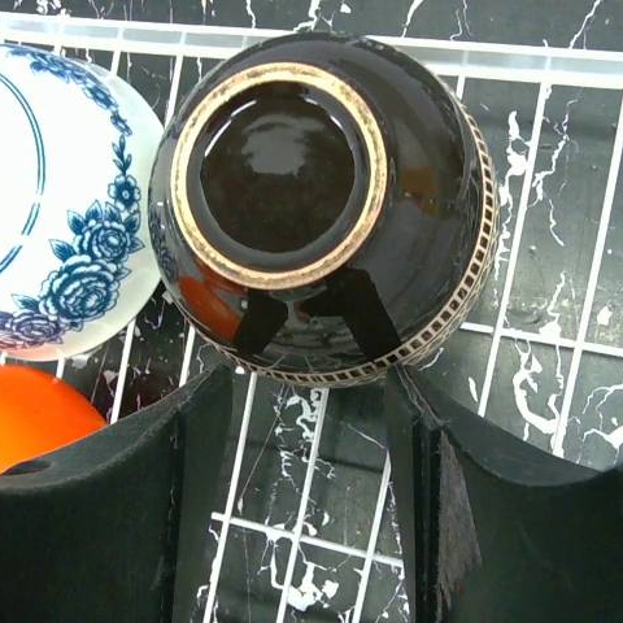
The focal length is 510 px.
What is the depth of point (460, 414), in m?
0.102
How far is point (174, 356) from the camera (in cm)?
23.7
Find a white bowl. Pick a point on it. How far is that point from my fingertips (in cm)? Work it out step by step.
Where the fingertips would meet: at (307, 374), depth ≈ 14.9 cm
White bowl: at (39, 142), depth ≈ 15.0 cm
Forward = object depth − fingertip depth = 15.0 − 14.9 = 0.1 cm
Right of the fingertips ≈ -8.0 cm
Down from the fingertips ≈ -6.8 cm
Total distance = √(forward² + right² + down²) = √(0.1² + (-8.0)² + (-6.8)²) = 10.5 cm
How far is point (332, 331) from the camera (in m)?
0.127
